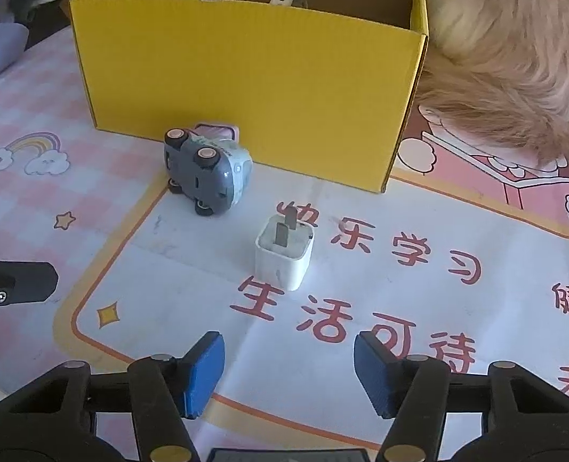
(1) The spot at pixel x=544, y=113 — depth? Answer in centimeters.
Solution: I'd say 31.7 cm.
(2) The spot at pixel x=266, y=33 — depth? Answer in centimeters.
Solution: I'd say 20.1 cm.
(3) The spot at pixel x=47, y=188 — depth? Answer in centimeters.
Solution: I'd say 25.2 cm.
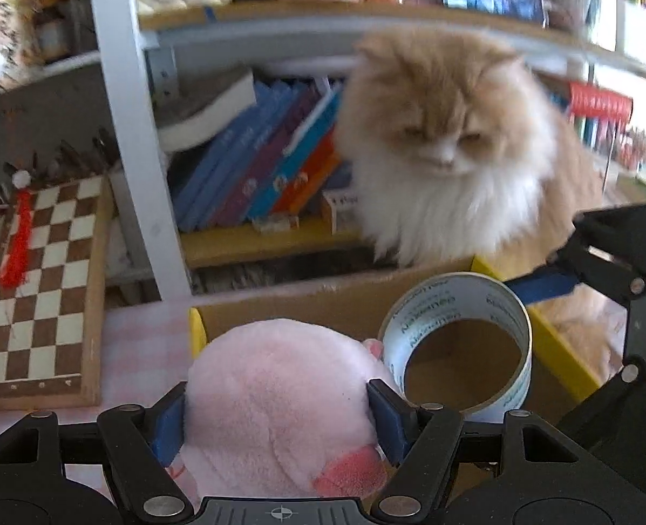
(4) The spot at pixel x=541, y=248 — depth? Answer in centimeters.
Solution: I'd say 32.2 cm.
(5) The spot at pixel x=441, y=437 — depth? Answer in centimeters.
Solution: I'd say 8.2 cm.
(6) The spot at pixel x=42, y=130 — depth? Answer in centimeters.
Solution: I'd say 55.2 cm.
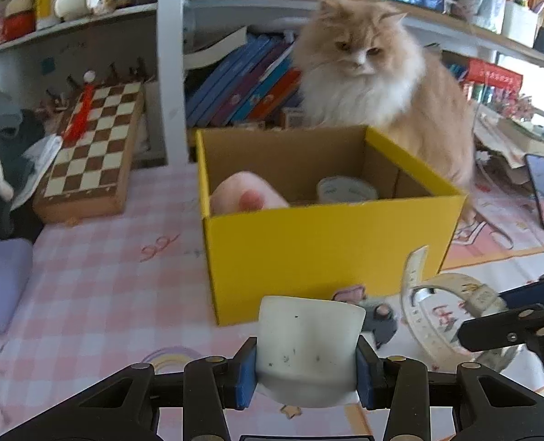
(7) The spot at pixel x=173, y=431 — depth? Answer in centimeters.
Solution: I'd say 20.7 cm.
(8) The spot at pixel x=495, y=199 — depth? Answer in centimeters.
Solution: I'd say 54.3 cm.
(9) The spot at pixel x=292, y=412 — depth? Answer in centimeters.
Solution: I'd say 22.4 cm.
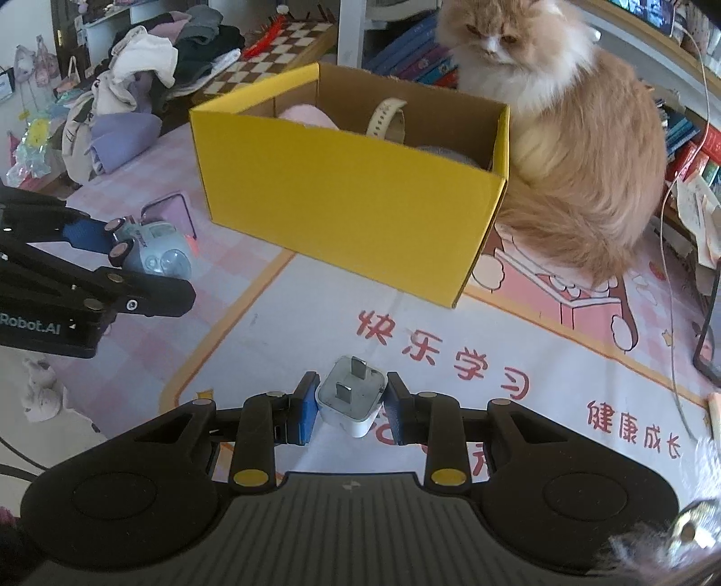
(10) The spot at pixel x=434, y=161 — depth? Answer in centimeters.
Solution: I'd say 17.1 cm.
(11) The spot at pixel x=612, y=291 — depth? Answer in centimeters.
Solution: I'd say 28.3 cm.
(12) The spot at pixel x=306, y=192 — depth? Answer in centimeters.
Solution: I'd say 22.7 cm.
